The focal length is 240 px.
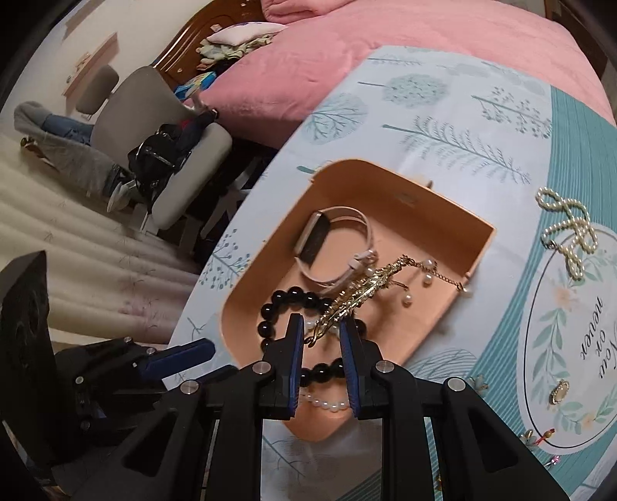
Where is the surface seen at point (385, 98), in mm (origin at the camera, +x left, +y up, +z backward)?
(-84, 209, -233)

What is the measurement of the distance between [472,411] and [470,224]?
0.11m

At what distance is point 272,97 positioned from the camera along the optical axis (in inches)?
24.25

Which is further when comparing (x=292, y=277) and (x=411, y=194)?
(x=292, y=277)

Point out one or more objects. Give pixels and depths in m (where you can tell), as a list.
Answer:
- peach tray (266, 247): 0.179 m
- black bead bracelet (270, 308)
- pearl string (571, 227)
- small oval brooch (559, 391)
- pearl bracelet (327, 405)
- pink watch band (347, 212)

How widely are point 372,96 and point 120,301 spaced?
838mm

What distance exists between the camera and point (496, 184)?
0.15 m

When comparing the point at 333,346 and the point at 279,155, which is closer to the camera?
the point at 333,346

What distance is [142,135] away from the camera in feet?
2.37

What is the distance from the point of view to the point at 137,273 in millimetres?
708

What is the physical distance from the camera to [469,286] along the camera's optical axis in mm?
148

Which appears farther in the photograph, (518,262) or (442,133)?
(442,133)

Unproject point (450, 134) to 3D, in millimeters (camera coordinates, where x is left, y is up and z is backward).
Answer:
(-133, 132, -185)

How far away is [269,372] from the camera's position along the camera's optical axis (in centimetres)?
7.6

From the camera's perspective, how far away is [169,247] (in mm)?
1092

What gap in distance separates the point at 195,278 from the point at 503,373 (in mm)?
1137

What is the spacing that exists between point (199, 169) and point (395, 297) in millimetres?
873

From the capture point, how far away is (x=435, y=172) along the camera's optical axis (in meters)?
0.18
